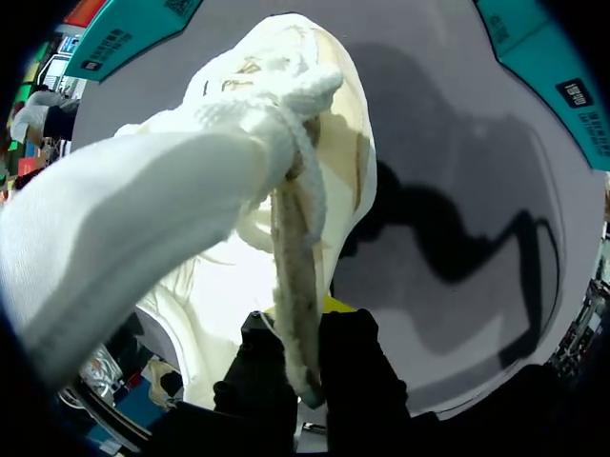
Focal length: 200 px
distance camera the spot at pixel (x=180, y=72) About 15.8 centimetres.
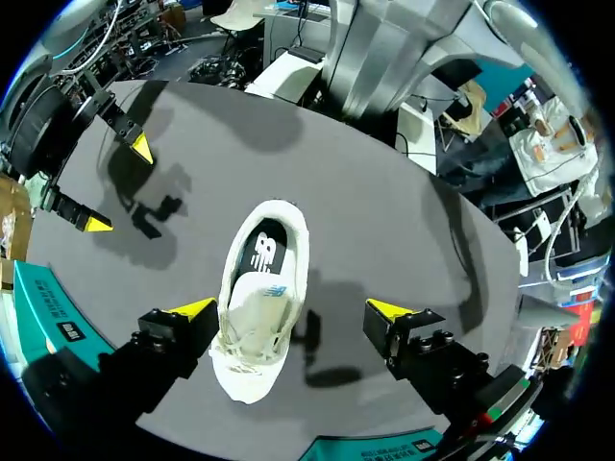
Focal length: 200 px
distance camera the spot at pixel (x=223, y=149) About 33.3 centimetres.
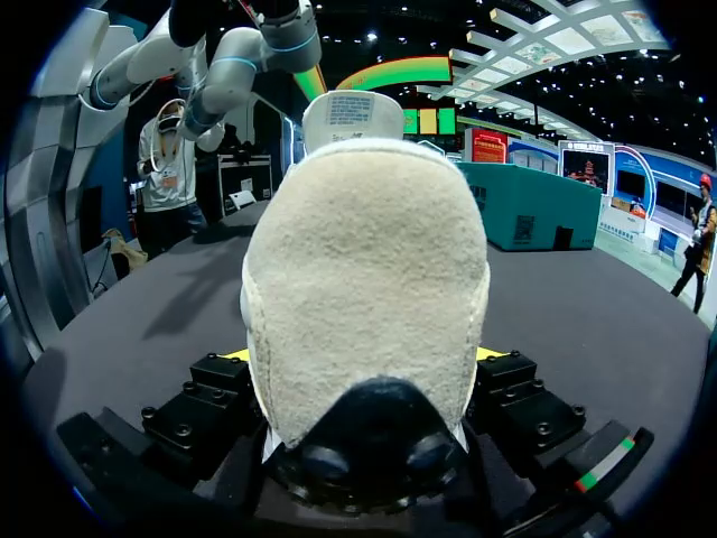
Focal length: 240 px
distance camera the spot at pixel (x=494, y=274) About 26.4 centimetres.
